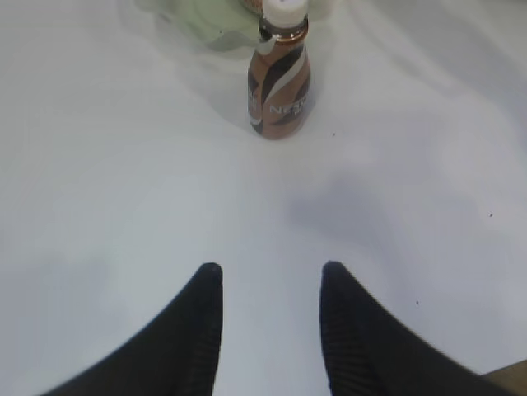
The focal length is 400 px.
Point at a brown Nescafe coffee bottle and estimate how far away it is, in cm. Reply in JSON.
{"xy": [278, 69], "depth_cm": 32.4}
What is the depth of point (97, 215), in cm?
39.1
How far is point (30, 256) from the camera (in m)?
0.376
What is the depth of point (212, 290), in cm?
10.1
